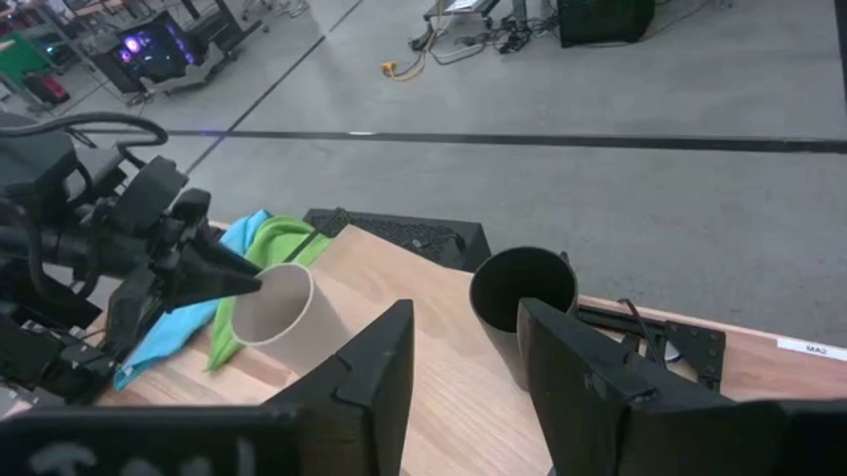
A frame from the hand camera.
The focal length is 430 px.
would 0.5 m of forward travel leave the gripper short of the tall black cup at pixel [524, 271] No.
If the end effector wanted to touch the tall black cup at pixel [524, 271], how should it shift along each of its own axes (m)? Move the gripper 0.068 m right, 0.087 m down and 0.217 m forward.
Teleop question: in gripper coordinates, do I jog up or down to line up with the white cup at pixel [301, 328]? To aim directly at the white cup at pixel [301, 328], the end effector must shift, in its own frame, down.
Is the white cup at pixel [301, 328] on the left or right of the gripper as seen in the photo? Easy: left.
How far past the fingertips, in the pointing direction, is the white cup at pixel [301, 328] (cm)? Around 22.8 cm forward.
